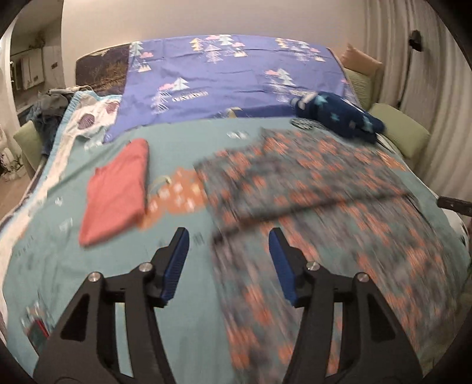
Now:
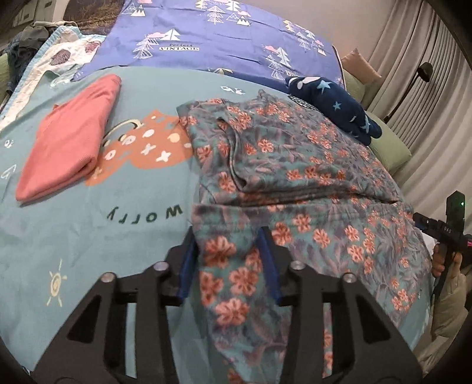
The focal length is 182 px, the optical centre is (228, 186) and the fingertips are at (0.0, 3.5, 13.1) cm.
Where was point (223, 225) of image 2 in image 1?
[229, 251]
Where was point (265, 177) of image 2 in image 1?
[255, 210]
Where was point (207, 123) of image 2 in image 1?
[215, 175]
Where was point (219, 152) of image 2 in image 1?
[223, 198]
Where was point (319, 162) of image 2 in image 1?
[305, 185]
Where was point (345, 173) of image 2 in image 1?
[331, 187]
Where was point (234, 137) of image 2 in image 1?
[233, 184]
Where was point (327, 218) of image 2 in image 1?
[312, 231]
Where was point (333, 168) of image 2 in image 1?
[317, 187]
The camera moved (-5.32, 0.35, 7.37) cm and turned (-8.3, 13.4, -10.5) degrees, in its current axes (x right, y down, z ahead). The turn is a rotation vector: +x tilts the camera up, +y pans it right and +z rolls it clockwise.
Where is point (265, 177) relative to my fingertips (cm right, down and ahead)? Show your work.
Match in image 1: (255, 210)
Lens distortion: small
Without the rotation = (255, 210) rotated by (8.3, -13.4, 10.5) degrees = (210, 184)
Disparity in x = 210 - 265 = -55 px
Pixels from centre = 210 - 228 = -18 px
Depth = (focal length * move right - pixels from centre * move ahead) / disparity = (182 * (-5.32) - (-18) * 7.37) / (-55) = (-968.24 - (-132.66)) / (-55) = -835.58 / (-55) = 15.2 cm
Right of the camera = (x - centre x) * depth / focal length = (265 - 228) * 15.2 / 182 = 3.1 cm
Down from the camera = (y - centre y) * depth / focal length = (177 - 186) * 15.2 / 182 = -0.8 cm
Offset = (right, down, depth) - fingertips = (3.1, -0.8, 15.2) - (0.0, 3.5, 13.1) = (3.1, -4.3, 2.1) cm
Between the fingers? no
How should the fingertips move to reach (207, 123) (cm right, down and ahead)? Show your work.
Match in image 1: (215, 175)
Lens distortion: small
Without the rotation = (215, 175) rotated by (8.3, -13.4, 10.5) degrees = (175, 141)
Disparity in x = 175 - 207 = -32 px
Pixels from centre = 175 - 228 = -53 px
Depth = (focal length * move right - pixels from centre * move ahead) / disparity = (182 * (-5.32) - (-53) * 7.37) / (-32) = (-968.24 - (-390.61)) / (-32) = -577.63 / (-32) = 18.1 cm
Right of the camera: about -2.1 cm
Down from the camera: about -6.6 cm
Offset = (right, down, depth) - fingertips = (-2.1, -6.6, 18.1) - (0.0, 3.5, 13.1) = (-2.1, -10.1, 5.0) cm
Between the fingers? no
